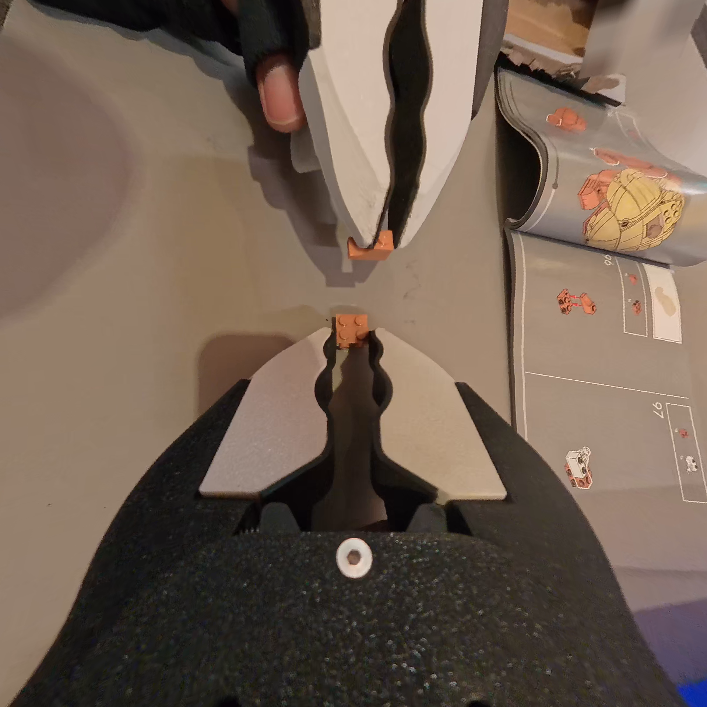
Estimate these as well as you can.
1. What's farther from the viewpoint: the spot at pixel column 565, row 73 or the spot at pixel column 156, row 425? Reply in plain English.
Between the spot at pixel column 156, row 425 and the spot at pixel column 565, row 73, the one that lies farther from the camera is the spot at pixel column 565, row 73.
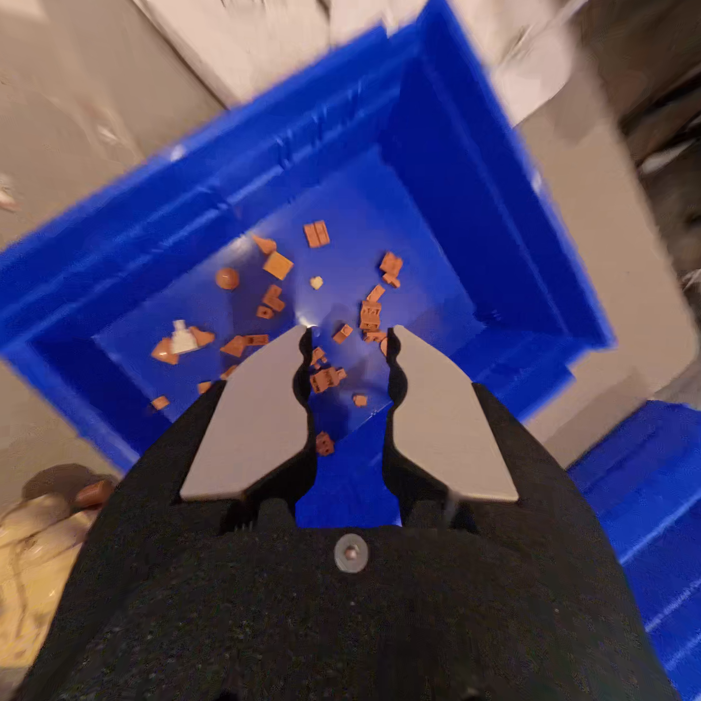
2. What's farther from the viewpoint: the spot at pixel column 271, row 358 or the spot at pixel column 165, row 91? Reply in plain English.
Between the spot at pixel column 165, row 91 and the spot at pixel column 271, row 358, the one that lies farther from the camera is the spot at pixel column 165, row 91.
